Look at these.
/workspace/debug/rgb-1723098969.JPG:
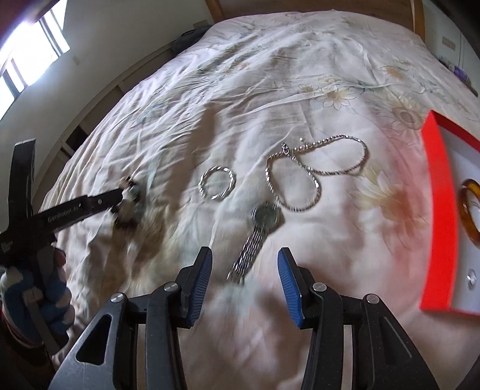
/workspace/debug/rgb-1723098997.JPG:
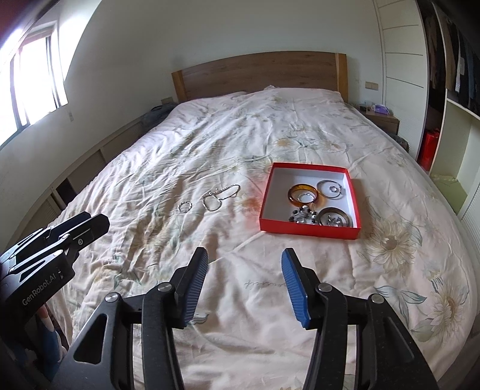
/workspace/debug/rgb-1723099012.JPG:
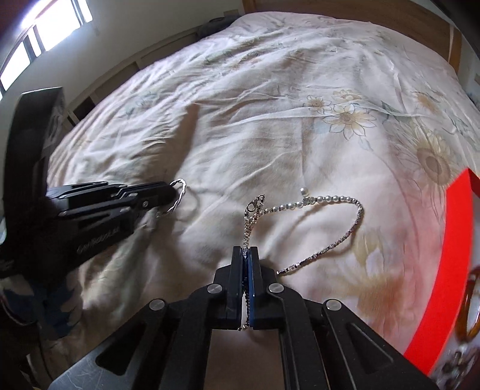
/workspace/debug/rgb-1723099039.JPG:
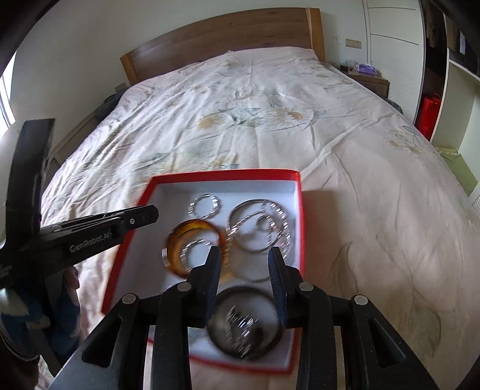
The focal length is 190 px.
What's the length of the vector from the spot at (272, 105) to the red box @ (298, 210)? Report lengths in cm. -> around 35.1 centimeters
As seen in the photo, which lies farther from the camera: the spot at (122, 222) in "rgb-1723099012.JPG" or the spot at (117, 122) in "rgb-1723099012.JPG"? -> the spot at (117, 122) in "rgb-1723099012.JPG"
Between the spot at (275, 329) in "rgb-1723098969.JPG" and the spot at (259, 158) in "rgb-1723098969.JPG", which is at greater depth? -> the spot at (259, 158) in "rgb-1723098969.JPG"
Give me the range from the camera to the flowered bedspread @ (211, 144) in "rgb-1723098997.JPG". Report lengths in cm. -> around 72.2 centimeters
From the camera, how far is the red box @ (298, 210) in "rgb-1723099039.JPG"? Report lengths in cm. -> around 18.0 centimeters
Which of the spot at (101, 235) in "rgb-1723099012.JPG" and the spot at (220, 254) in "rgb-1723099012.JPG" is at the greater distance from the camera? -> the spot at (220, 254) in "rgb-1723099012.JPG"
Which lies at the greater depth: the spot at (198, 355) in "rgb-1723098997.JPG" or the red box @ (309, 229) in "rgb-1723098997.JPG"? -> the red box @ (309, 229) in "rgb-1723098997.JPG"
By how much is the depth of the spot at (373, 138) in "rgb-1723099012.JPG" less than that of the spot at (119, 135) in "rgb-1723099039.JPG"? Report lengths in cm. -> 43.3 centimeters
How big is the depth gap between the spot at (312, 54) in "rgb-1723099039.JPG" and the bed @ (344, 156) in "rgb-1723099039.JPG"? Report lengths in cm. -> around 63.3 centimeters
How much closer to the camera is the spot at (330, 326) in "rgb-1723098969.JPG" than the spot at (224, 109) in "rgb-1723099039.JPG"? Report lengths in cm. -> 40.8 centimeters
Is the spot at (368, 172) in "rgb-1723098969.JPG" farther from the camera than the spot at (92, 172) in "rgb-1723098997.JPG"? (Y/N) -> N
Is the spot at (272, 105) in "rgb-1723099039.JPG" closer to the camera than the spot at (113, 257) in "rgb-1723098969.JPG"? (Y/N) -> N
